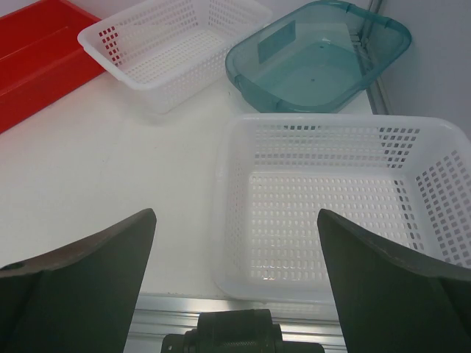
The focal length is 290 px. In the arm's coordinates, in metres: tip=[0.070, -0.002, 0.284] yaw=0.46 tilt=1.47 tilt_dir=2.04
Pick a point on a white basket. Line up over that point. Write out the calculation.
White basket: pixel (243, 151)
Going straight down, the gripper lands at: (243, 288)
Offset right in the image ≈ -0.001 m
Offset up in the image ≈ 0.220 m
Image right, in the arm's axes = (cos(yaw), sin(yaw)) = (cos(0.46), sin(0.46)) = (0.896, 0.444)
Image up, in the arm's axes = (-sin(yaw), cos(yaw)) = (-0.444, 0.896)
Move = offset right * image right + offset up * image up = -0.001 * (0.896, 0.444) + 0.220 * (-0.444, 0.896) = (-0.099, 0.197) m
Target = tip + move = (0.070, -0.002) + (-0.099, 0.197) = (-0.029, 0.195) m
Distance to move = sqrt((-0.099)^2 + 0.197^2) = 0.220 m
Lined up before the move (within 0.02 m)? 0.220 >= 0.02, so no
